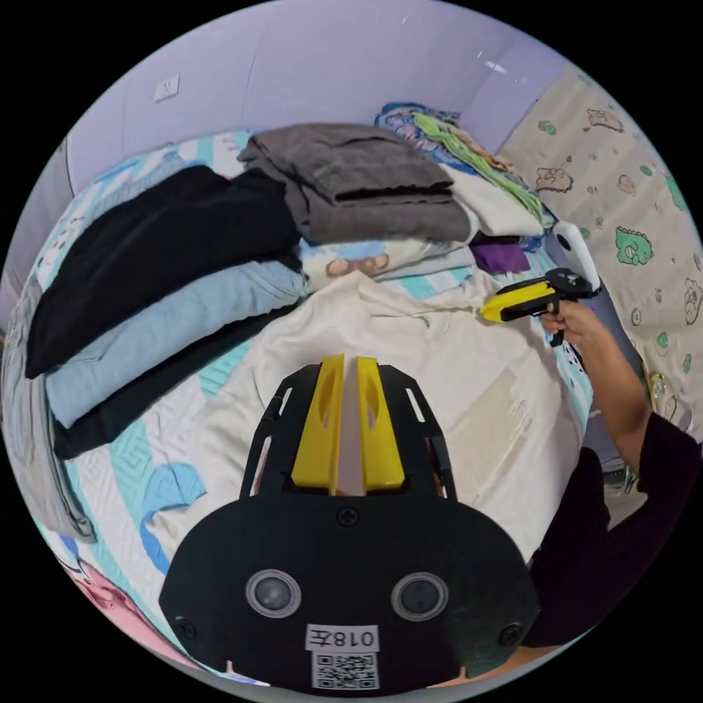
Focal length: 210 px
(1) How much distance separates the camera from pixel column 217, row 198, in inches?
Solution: Approximately 6.1 in.
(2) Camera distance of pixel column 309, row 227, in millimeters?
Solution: Roughly 180 mm from the viewpoint.
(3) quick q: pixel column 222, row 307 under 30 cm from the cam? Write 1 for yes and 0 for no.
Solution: 1
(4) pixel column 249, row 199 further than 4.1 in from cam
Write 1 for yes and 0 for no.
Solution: 1
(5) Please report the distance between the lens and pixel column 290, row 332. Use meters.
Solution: It's roughly 0.211 m from the lens.
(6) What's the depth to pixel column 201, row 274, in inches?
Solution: Roughly 5.6 in.
